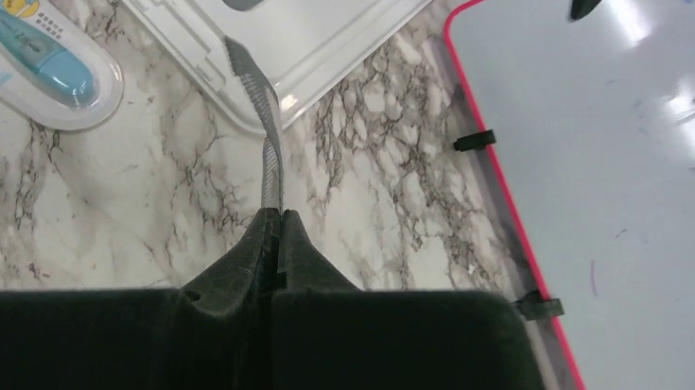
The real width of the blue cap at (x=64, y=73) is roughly 3cm.
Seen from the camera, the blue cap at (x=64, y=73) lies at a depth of 27cm.
